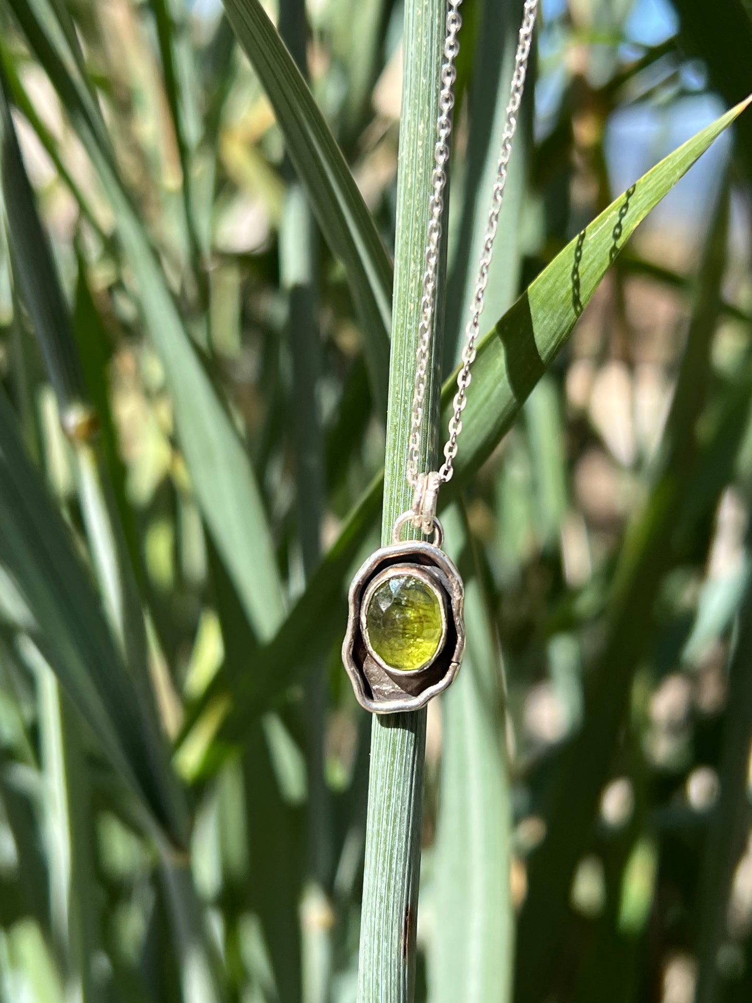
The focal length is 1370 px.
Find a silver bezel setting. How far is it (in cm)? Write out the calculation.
Position in the image: (360, 653)
Edges: (388, 713), (420, 543)
Size in the image = √((420 - 388)² + (713 - 543)²) = 173 px
Actual size ≈ 1.8 cm
Distance = focal length · actual size / size in the image = 1370 · 1.8 / 173 = 14.3 cm
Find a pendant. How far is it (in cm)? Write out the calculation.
Position in the image: (404, 624)
Edges: (390, 712), (412, 511)
Size in the image = √((412 - 390)² + (712 - 511)²) = 202 px
Actual size ≈ 2.1 cm
Distance = focal length · actual size / size in the image = 1370 · 2.1 / 202 = 14.2 cm
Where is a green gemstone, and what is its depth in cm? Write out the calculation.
Position in the image: (404, 622)
Edges: (401, 574), (408, 671)
Size in the image = √((408 - 401)² + (671 - 574)²) = 97 px
Actual size ≈ 1.0 cm
Distance = focal length · actual size / size in the image = 1370 · 1.0 / 97 = 14.1 cm
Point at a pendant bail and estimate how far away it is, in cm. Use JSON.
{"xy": [425, 502], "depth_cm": 13.9}
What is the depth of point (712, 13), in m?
0.160
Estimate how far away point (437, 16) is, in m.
0.134
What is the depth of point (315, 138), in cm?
14.8
